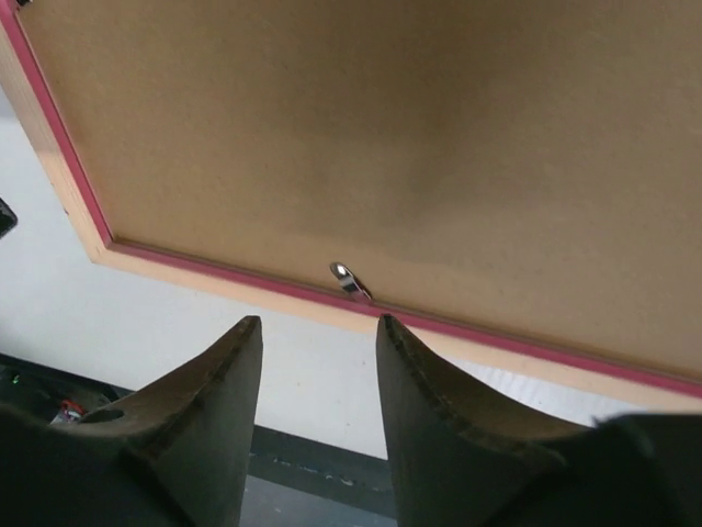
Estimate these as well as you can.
**Question:** Compute the depth of pixel (643, 147) in camera coordinates. No need to be exact. Reply in plain English.
**Answer:** Its depth is about 5 in.

**Question:** Could you check if pixel (274, 210) is closer to the camera than 15 in? Return a boolean.
**Answer:** True

**Question:** Roughly how far is pixel (600, 295) from pixel (325, 118) in the actual scene? No need to be exact. Reply in plain English.
**Answer:** They're about 4 in apart.

**Question:** How far is pixel (434, 405) away from pixel (274, 210)? No need to be exact. Reply in plain English.
**Answer:** That's roughly 5 in.

**Question:** Please tell me the depth of pixel (434, 405) as seen from the camera. No need to be exact. Reply in plain English.
**Answer:** Approximately 3 in.

**Question:** At what distance from the camera does pixel (325, 118) appear? No need to be exact. Reply in plain English.
**Answer:** About 6 in from the camera.

**Question:** Looking at this photo, what's the depth of pixel (189, 160)? No need to be exact. Reply in plain English.
**Answer:** It's 7 in away.

**Question:** Give the 3D distance separating pixel (530, 424) and pixel (643, 147). No need to be exact. Reply in plain English.
**Answer:** roughly 4 in

